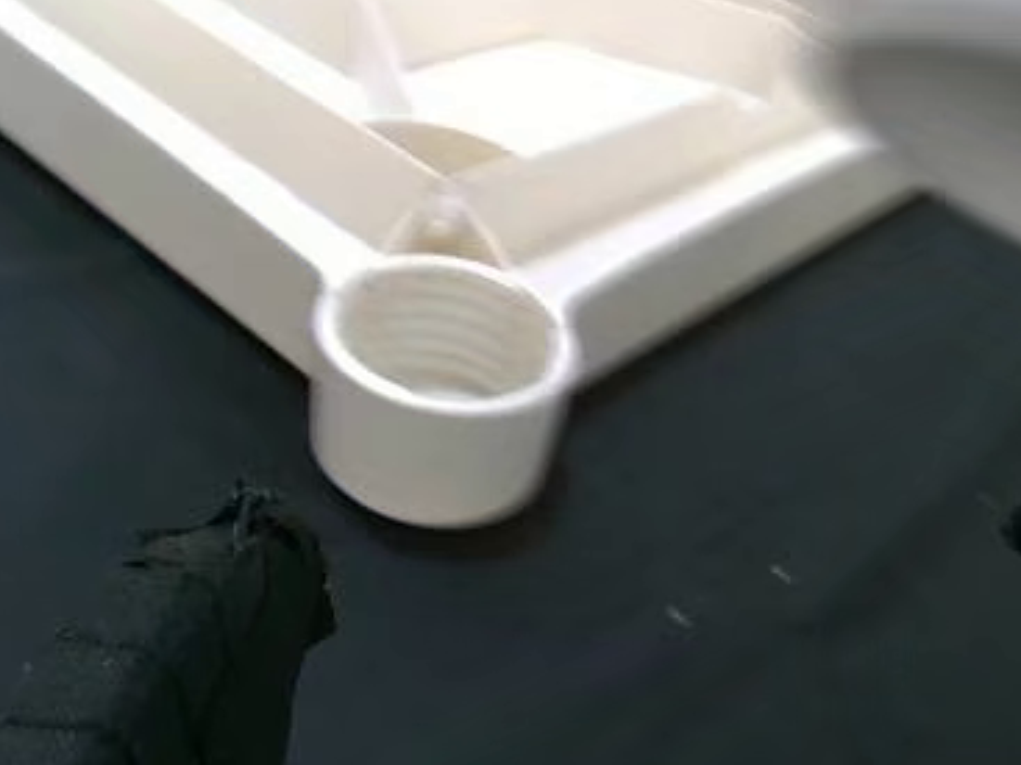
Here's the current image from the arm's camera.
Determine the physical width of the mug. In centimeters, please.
No mug in view
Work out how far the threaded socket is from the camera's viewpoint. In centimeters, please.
24cm
